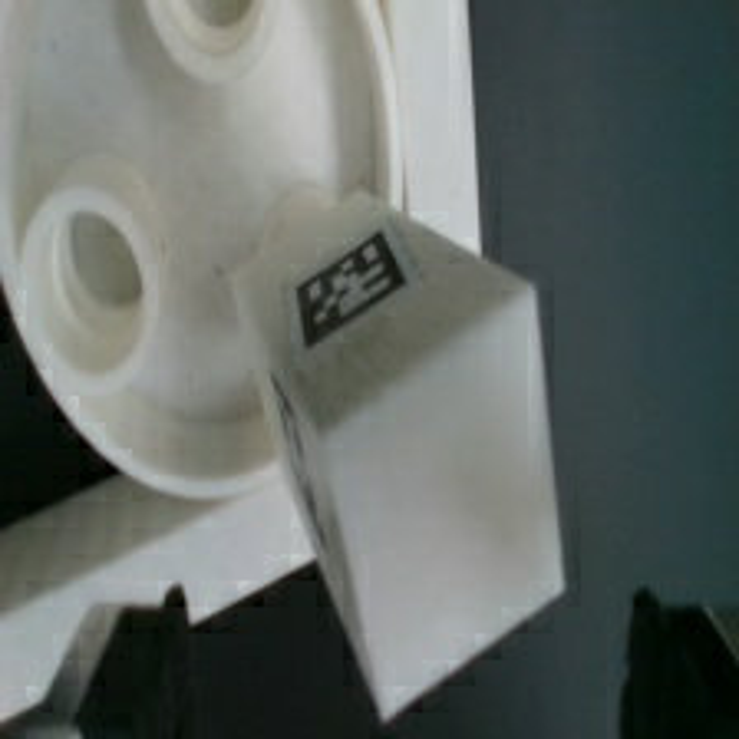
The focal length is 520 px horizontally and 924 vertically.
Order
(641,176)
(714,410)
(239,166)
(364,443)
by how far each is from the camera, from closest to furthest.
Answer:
1. (364,443)
2. (239,166)
3. (641,176)
4. (714,410)

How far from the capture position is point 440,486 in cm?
8.3

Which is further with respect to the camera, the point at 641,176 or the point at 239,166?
the point at 641,176

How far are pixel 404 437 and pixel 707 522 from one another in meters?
0.233

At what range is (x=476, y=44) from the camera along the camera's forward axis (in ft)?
0.557

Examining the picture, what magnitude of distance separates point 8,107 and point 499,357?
128mm

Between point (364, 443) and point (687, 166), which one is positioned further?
point (687, 166)

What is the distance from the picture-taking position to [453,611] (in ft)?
0.296

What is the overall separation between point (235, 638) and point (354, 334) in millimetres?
137

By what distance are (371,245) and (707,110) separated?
0.514 feet

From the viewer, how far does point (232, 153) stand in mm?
152

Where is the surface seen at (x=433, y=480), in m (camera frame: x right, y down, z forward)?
(0.009, 0.010, 0.083)

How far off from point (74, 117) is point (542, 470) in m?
0.130

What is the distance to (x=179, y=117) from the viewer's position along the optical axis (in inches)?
5.78

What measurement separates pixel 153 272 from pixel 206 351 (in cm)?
2.9

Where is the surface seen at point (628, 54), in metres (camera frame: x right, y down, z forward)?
(0.089, -0.061, 0.183)

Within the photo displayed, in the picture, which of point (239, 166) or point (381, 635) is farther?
point (239, 166)

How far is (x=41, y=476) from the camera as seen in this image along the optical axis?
0.558ft

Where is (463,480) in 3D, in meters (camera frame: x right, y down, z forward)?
(0.014, 0.011, 0.084)

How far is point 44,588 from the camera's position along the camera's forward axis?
0.151 meters

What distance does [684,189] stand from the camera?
202 mm

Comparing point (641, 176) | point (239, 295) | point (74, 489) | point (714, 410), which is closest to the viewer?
point (239, 295)

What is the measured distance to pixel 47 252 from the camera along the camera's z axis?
13.7cm
